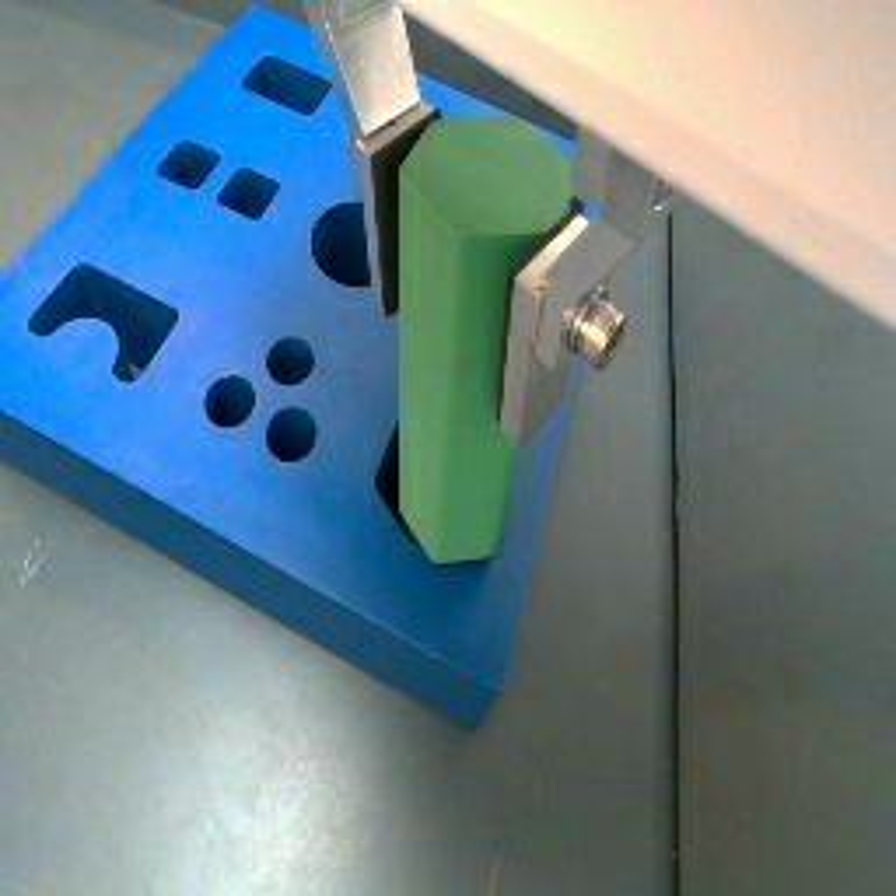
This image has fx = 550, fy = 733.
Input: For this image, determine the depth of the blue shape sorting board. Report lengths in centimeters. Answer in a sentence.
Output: The range from the camera to the blue shape sorting board is 21.5 cm.
